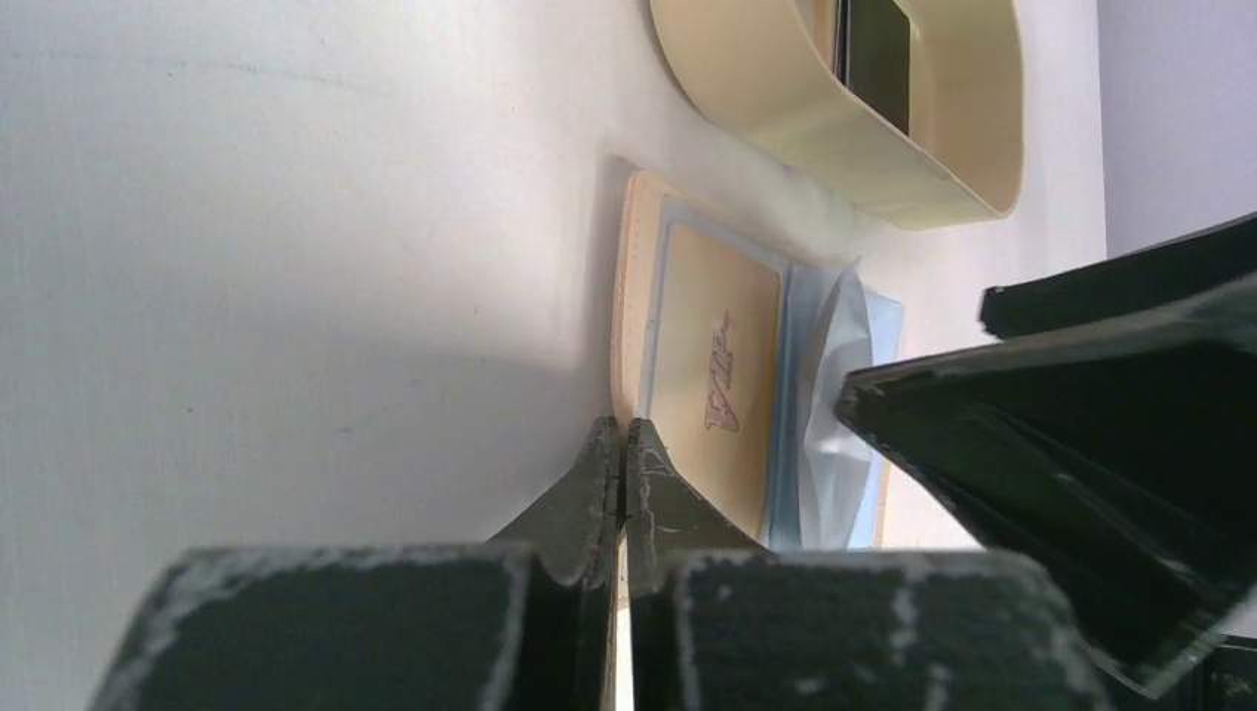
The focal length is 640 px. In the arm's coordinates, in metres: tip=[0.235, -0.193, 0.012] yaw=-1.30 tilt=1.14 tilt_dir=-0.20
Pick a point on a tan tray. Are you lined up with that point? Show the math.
Tan tray: pixel (936, 178)
Going straight down, the gripper lands at: (599, 432)
Offset right in the picture ≈ 0.101 m
Offset up in the picture ≈ 0.077 m
Picture right, in the arm's axes = (cos(yaw), sin(yaw)) = (cos(-1.30), sin(-1.30)) = (0.267, -0.964)
Picture up, in the arm's axes = (-sin(yaw), cos(yaw)) = (0.964, 0.267)
Move = offset right × picture right + offset up × picture up = 0.101 × (0.267, -0.964) + 0.077 × (0.964, 0.267) = (0.101, -0.077) m
Target = tip + move = (0.235, -0.193) + (0.101, -0.077) = (0.336, -0.270) m
Distance to move = √(0.101² + (-0.077)²) = 0.127 m
Lined up (within 0.02 m)? 0.127 ≥ 0.02, so no
